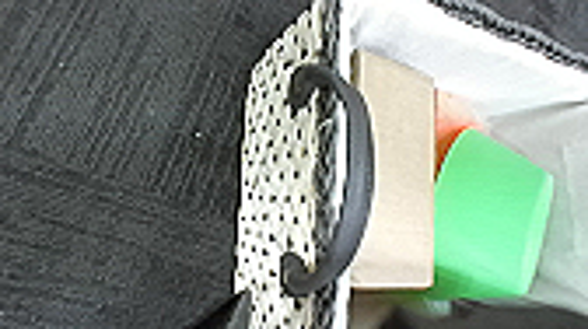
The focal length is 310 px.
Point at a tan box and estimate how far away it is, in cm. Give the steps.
Pixel: (393, 264)
Edges: (392, 64), (392, 285)
Span in the image = 285 - 64 = 221 px
Actual span ≈ 16.6 cm
Distance = focal length · actual span / span in the image = 310 · 16.6 / 221 = 23.3 cm
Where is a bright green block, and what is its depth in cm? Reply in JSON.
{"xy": [491, 187], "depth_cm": 30.6}
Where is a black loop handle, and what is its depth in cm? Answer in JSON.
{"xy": [302, 281], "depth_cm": 18.6}
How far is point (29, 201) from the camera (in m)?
0.27
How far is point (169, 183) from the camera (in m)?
0.31
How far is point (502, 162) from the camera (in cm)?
31.8
